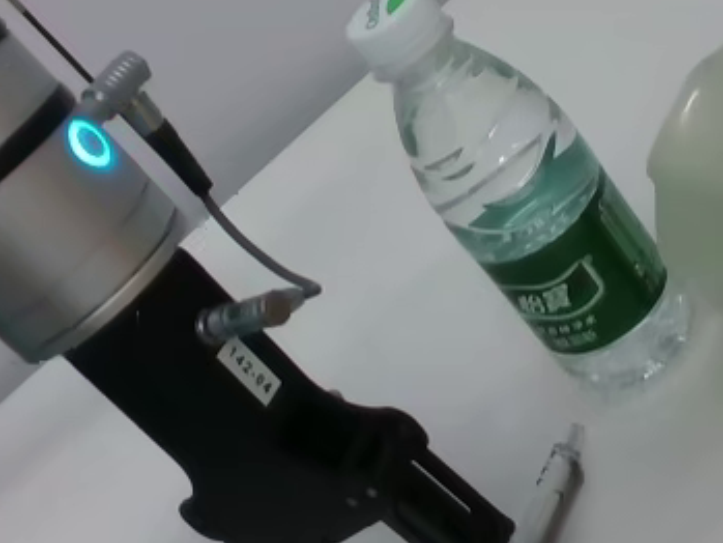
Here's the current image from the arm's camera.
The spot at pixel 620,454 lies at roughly 0.464 m from the camera.
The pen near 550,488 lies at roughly 0.461 m from the camera.
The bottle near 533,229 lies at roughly 0.438 m from the camera.
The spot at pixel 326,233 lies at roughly 0.741 m from the camera.
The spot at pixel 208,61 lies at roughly 0.875 m from the camera.
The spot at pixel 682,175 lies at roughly 0.475 m from the camera.
